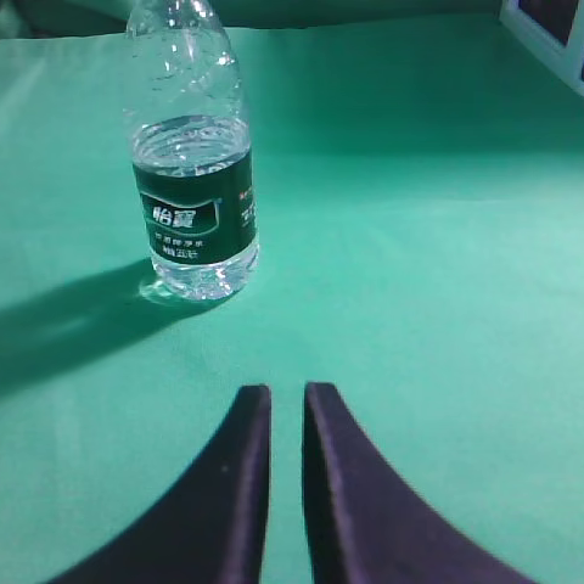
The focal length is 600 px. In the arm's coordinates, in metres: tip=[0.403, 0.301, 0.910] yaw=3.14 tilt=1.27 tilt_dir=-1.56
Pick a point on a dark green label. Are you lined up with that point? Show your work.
Dark green label: at (191, 183)
Where the gripper would land if lowered straight down: below the picture
Offset right in the picture ≈ -0.045 m
Offset up in the picture ≈ 0.168 m
Picture right, in the arm's axes = (cos(yaw), sin(yaw)) = (cos(3.14), sin(3.14)) = (-1.000, 0.002)
Picture up, in the arm's axes = (-sin(yaw), cos(yaw)) = (-0.002, -1.000)
Move = offset right * picture right + offset up * picture up = -0.045 * (-1.000, 0.002) + 0.168 * (-0.002, -1.000) = (0.045, -0.168) m
Target = tip + move = (0.403, 0.301) + (0.045, -0.168) = (0.448, 0.133) m
Length of the move = sqrt(0.045^2 + (-0.168)^2) = 0.174 m
Lined up (within 0.02 m)? 0.174 >= 0.02, so no
